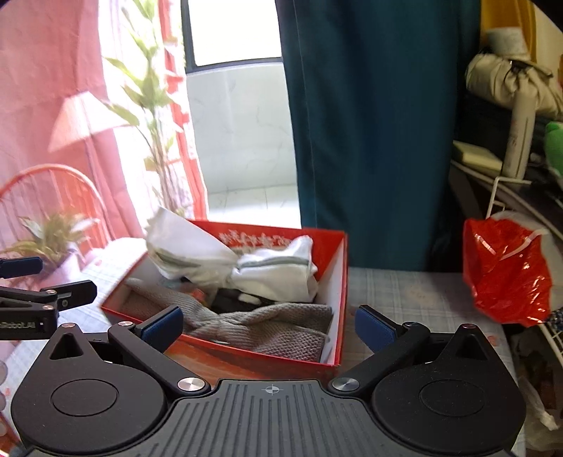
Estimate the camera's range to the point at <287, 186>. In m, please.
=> About 2.083 meters from the camera.
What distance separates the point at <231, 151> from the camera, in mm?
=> The camera is 1947 millimeters from the point at <231, 151>.
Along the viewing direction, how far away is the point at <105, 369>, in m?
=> About 0.055 meters.
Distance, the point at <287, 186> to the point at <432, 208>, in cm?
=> About 174.2 centimeters apart.
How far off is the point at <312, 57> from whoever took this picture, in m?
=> Around 0.333 meters.
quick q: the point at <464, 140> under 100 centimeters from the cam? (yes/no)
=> yes
